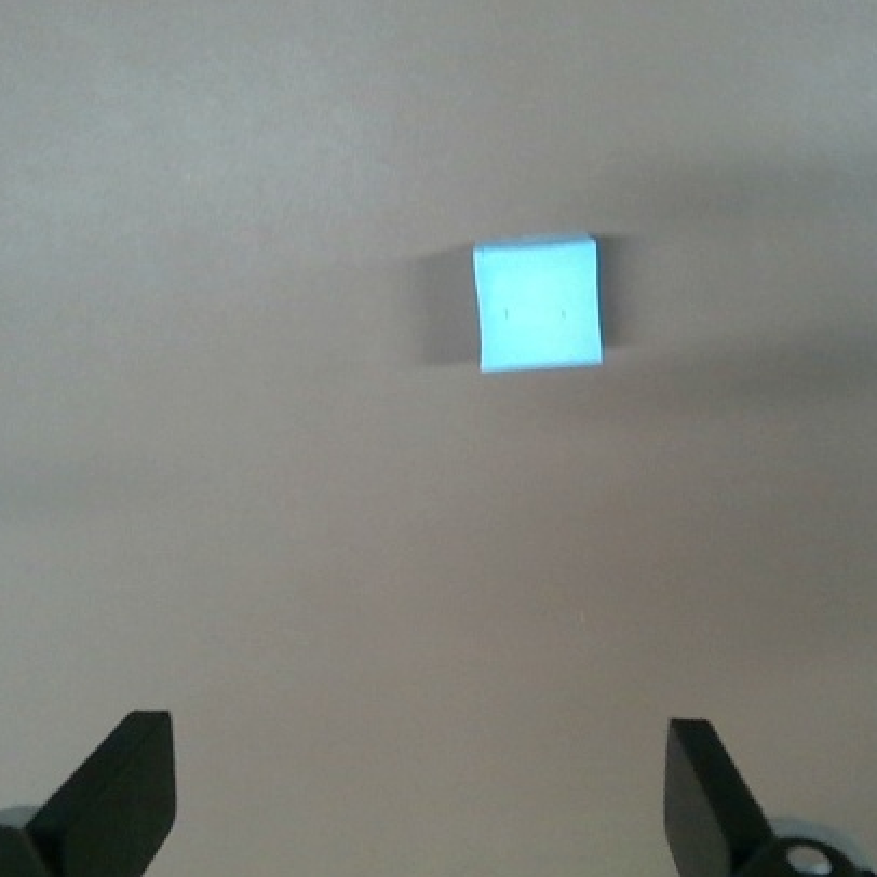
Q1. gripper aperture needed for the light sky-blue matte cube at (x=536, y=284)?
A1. About 5.7cm

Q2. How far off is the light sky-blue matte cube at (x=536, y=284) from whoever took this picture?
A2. About 40.5cm

